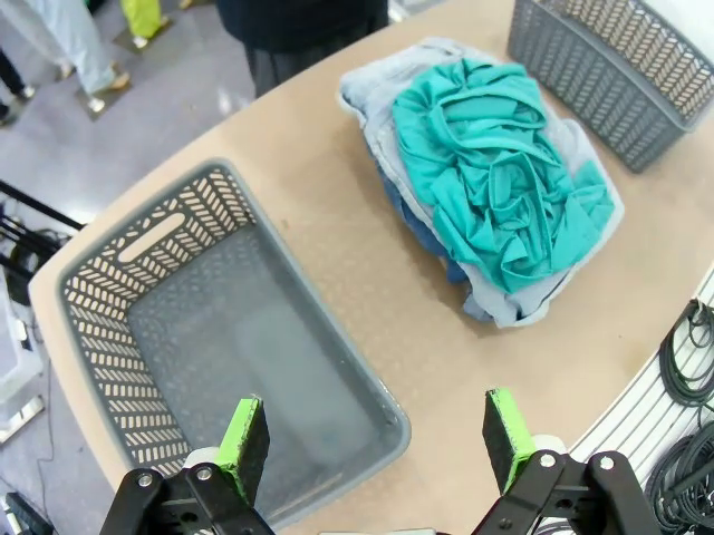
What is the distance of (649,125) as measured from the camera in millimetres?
383

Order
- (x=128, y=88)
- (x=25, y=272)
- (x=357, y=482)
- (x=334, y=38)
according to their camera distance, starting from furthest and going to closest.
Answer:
(x=128, y=88)
(x=25, y=272)
(x=334, y=38)
(x=357, y=482)

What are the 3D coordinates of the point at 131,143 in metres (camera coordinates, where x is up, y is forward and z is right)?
(0.564, 1.574, -1.007)

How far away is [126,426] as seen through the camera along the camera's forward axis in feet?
0.999

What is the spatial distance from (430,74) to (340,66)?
0.212 metres

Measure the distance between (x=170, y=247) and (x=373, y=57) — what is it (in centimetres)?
38.4

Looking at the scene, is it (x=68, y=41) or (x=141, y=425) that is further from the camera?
(x=68, y=41)

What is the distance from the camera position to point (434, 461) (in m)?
0.382

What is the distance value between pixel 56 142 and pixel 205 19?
3.395 ft

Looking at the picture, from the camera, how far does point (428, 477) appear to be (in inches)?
14.86

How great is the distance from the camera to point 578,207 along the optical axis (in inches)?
12.92

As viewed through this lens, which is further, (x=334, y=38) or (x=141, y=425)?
(x=334, y=38)

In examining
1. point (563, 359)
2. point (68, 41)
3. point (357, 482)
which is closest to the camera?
point (357, 482)

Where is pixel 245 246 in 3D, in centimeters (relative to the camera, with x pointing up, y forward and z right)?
(2.5, 45.6, -12.6)

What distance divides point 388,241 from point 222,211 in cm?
18.6

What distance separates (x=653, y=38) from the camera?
0.439 metres

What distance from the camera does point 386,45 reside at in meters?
0.542

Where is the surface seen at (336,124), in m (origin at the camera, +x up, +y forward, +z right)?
(0.187, 0.504, -0.025)

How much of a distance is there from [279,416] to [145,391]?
145 mm

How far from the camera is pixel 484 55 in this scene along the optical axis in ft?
1.316

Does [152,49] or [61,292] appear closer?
[61,292]

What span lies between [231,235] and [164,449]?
250 mm

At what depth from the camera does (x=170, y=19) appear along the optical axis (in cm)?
185.6
